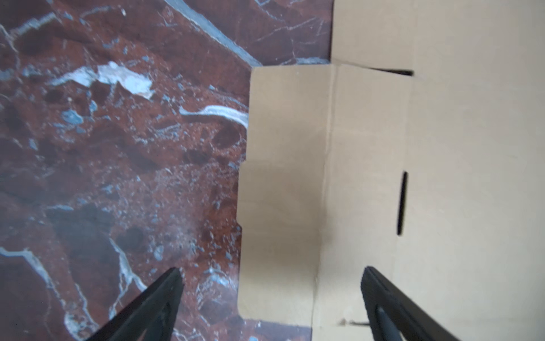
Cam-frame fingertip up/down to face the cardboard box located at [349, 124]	up
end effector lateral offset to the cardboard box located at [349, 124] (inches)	right: 2.0
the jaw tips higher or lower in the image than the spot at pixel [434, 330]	higher
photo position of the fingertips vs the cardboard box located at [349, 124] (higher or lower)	lower
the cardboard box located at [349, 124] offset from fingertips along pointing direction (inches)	2.5
